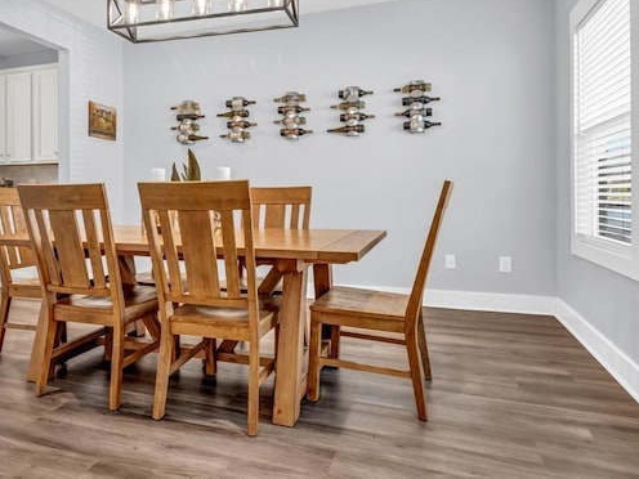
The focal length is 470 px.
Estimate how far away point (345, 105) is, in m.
4.10
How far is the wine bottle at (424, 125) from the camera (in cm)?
390.6
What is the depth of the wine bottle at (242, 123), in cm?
446.1
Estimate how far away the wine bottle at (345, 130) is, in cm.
410.5
